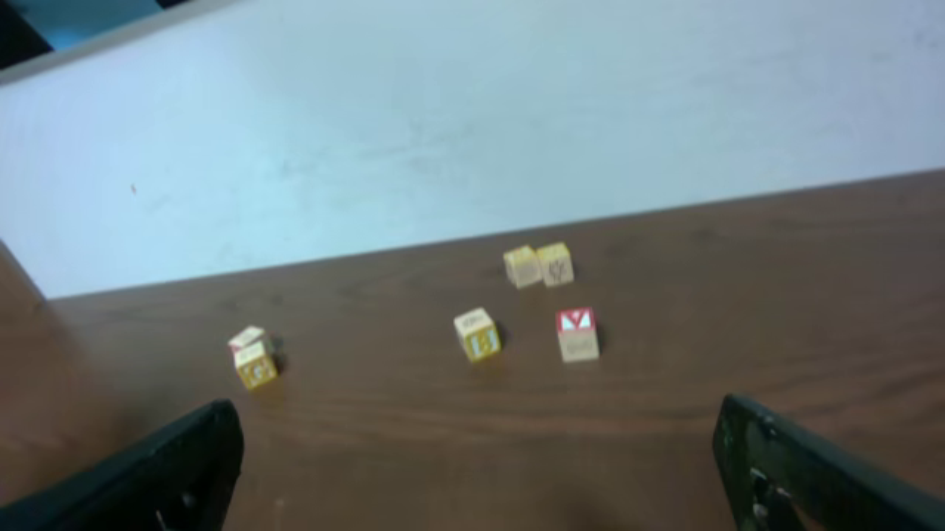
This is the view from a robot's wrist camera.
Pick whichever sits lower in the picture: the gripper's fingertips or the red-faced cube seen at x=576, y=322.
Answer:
the gripper's fingertips
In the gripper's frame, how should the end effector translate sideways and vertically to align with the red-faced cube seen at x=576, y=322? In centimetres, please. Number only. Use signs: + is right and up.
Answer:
[+8.4, -12.8]
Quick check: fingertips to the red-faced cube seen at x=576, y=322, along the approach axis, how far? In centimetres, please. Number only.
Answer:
25.4
